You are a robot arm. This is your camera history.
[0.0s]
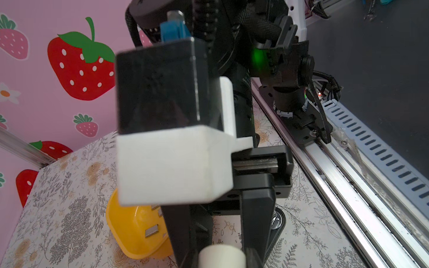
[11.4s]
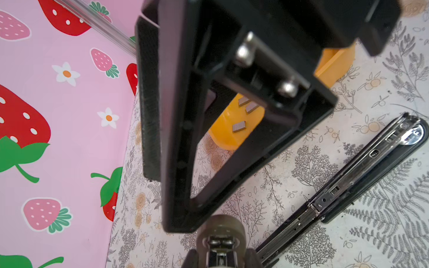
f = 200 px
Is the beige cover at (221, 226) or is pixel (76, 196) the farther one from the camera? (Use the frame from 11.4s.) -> Pixel (76, 196) is further away.
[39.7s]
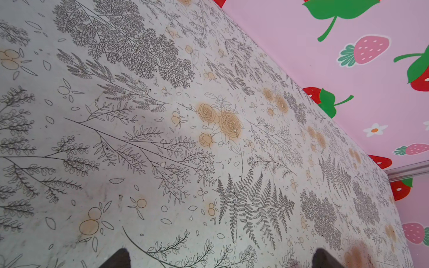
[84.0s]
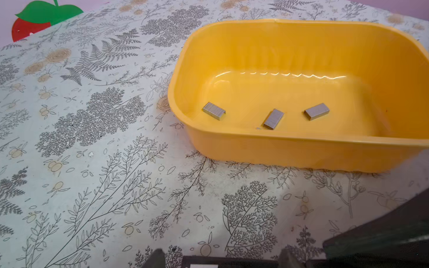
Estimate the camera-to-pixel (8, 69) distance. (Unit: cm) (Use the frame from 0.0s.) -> 53.6 centimeters.
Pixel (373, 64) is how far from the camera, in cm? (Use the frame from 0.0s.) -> Approximately 42.6 centimeters.
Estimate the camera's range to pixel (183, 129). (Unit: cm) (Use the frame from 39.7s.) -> It's about 24.3 centimeters away.
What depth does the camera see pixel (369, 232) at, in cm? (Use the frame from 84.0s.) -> Pixel (369, 232) sits about 8.7 centimeters away.
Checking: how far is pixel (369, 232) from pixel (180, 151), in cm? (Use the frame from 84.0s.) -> I'd say 17.8 centimeters.
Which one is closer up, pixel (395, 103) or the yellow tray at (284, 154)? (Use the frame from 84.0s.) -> Closer: the yellow tray at (284, 154)
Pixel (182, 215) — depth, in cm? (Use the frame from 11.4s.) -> It's 8.0 centimeters away.
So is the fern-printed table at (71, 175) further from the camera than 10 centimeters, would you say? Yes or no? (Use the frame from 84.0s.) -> yes
